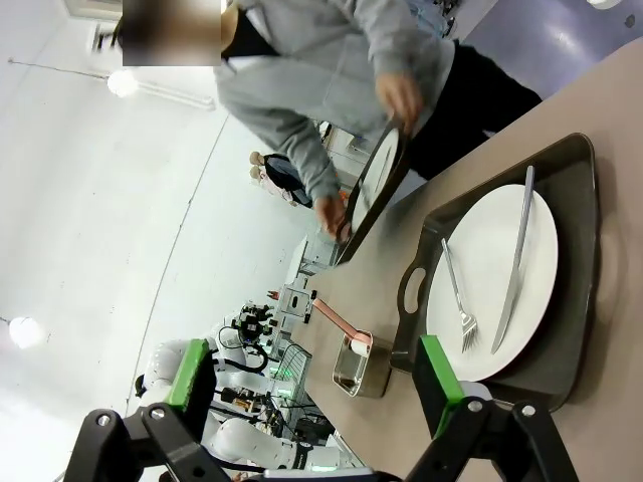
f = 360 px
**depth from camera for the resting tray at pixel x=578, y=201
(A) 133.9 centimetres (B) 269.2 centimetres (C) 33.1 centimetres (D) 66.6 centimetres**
(C)

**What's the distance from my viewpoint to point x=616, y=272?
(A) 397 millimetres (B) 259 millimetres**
(B)

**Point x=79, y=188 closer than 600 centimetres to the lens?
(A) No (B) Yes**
(B)

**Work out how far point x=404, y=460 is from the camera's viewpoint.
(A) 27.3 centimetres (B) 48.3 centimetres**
(B)

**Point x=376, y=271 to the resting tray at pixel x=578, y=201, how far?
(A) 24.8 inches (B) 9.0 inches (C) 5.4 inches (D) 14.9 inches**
(A)

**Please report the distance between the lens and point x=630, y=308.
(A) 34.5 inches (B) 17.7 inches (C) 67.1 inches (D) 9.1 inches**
(D)

